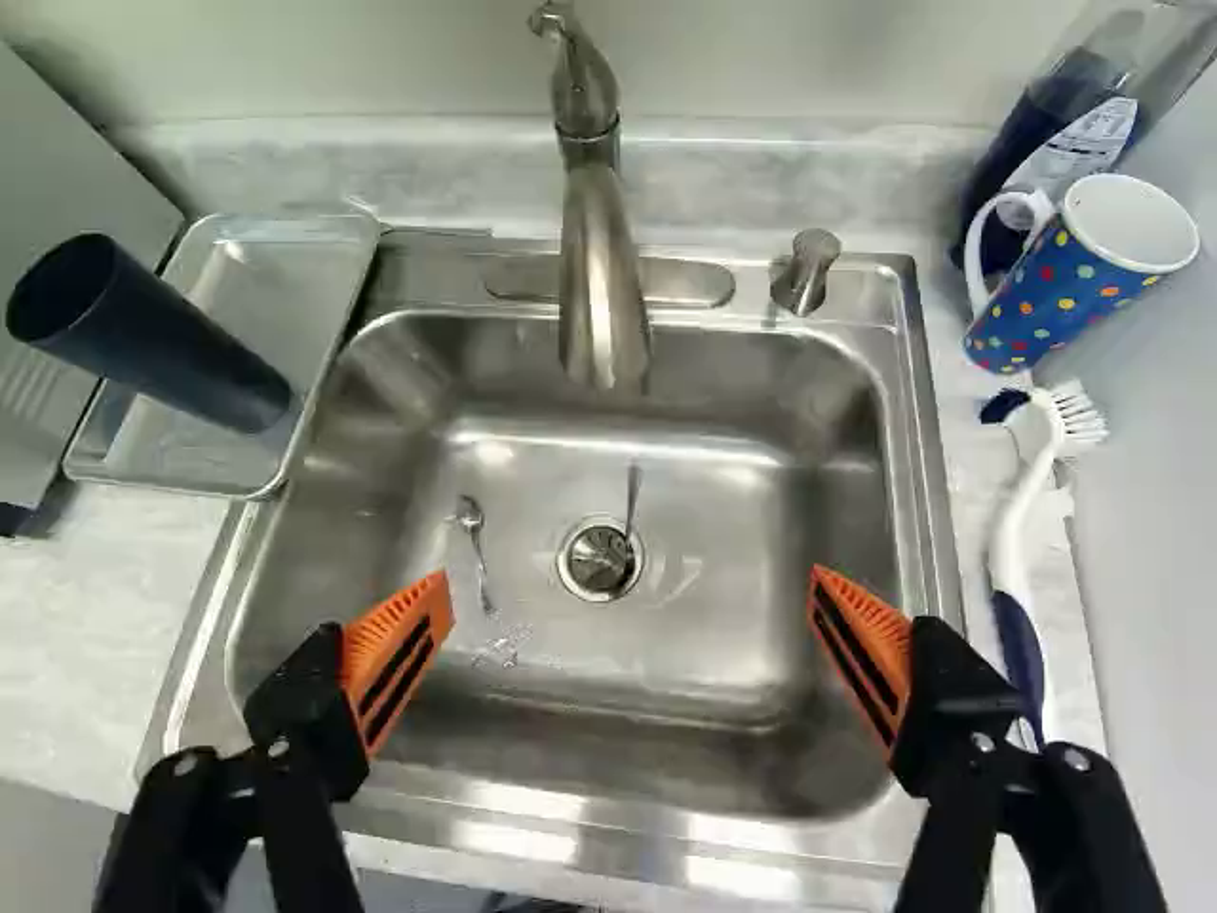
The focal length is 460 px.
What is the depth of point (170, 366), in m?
0.339
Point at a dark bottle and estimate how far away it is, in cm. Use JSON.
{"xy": [1043, 132], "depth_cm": 30.5}
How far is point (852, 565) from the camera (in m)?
0.422
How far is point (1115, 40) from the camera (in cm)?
28.5
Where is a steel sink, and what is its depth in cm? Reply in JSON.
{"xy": [554, 714], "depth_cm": 48.1}
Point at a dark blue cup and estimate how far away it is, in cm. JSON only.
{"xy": [141, 328], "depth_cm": 31.0}
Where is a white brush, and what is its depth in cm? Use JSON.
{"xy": [1027, 499], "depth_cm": 34.1}
